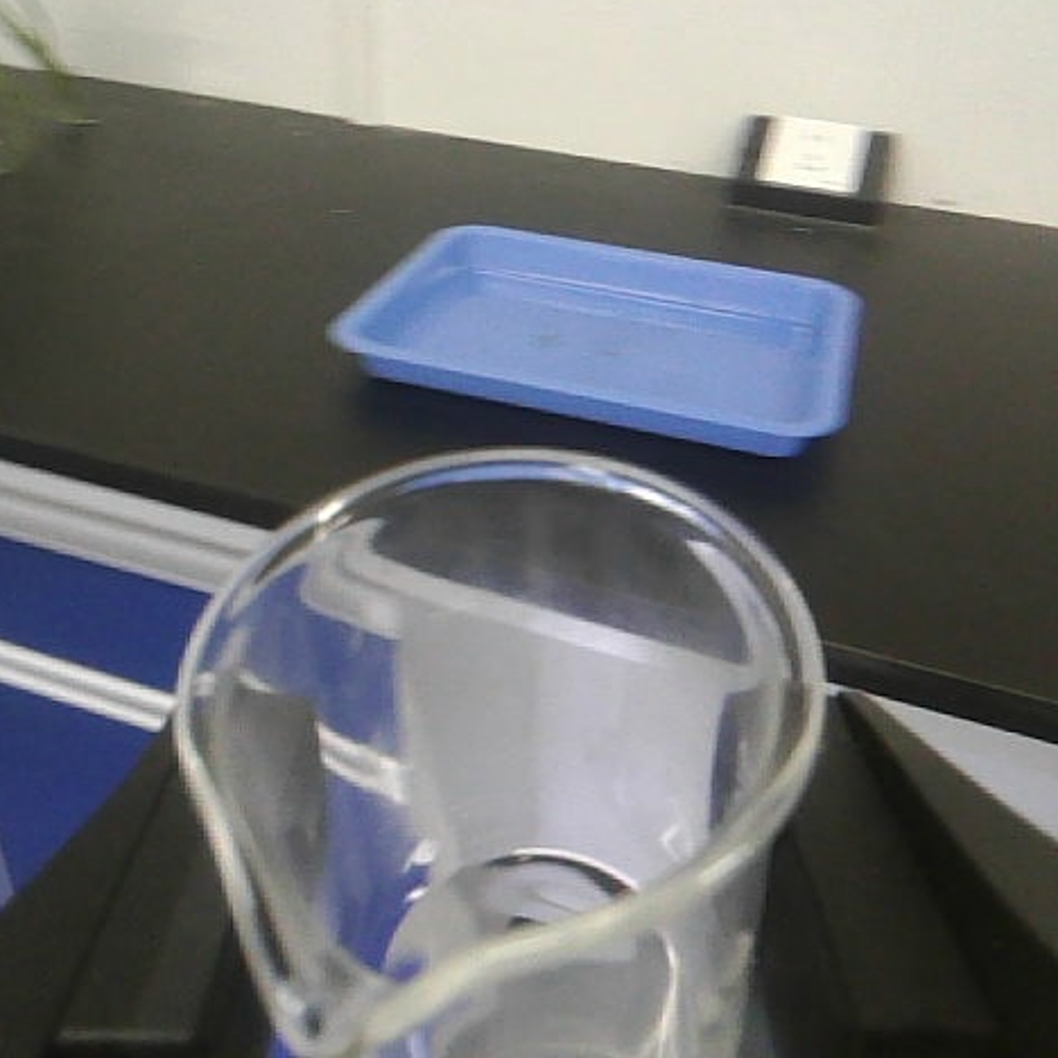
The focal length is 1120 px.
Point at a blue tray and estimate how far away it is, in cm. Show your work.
Position in the image: (720, 356)
Opposite edges: (373, 288), (850, 378)
Size in the image = √((850 − 373)² + (378 − 288)²) = 485 px
Real size ≈ 33.3 cm
Depth = focal length × real size / size in the image = 1120 × 33.3 / 485 = 76.9 cm
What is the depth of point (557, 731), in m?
0.129
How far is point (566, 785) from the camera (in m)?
0.129
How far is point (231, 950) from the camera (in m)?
0.082
